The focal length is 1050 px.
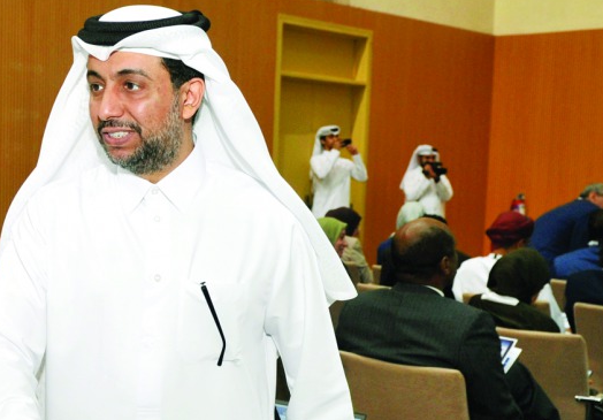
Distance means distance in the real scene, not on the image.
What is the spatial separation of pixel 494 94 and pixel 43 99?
7318mm

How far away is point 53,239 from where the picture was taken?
7.06 ft

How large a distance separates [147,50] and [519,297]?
3.16 metres

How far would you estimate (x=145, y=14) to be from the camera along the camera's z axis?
2198 millimetres

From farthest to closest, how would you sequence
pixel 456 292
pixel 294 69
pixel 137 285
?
pixel 294 69, pixel 456 292, pixel 137 285

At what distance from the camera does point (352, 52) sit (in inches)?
482

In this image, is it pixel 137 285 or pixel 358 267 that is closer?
pixel 137 285

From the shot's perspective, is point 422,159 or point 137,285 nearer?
point 137,285

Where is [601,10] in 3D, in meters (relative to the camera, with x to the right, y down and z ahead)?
(3.50, -2.32, 13.47)

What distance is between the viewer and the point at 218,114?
2.28 meters

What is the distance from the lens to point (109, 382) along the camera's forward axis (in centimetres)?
203

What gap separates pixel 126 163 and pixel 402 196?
424 inches

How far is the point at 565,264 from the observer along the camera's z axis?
7.27 m

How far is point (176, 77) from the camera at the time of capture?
223 cm

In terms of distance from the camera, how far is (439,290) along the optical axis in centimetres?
384

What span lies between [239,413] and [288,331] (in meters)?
0.20

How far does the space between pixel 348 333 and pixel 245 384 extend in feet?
6.00

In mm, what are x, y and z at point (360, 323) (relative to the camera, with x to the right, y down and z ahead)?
(213, 415, 3872)

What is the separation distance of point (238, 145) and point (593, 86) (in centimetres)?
1193

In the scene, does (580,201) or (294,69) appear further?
(294,69)

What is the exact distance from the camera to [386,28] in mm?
12398

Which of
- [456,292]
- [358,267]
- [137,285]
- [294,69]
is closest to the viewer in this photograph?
[137,285]

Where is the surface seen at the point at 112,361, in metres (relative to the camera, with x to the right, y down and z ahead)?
(-0.37, 0.30, 2.03)
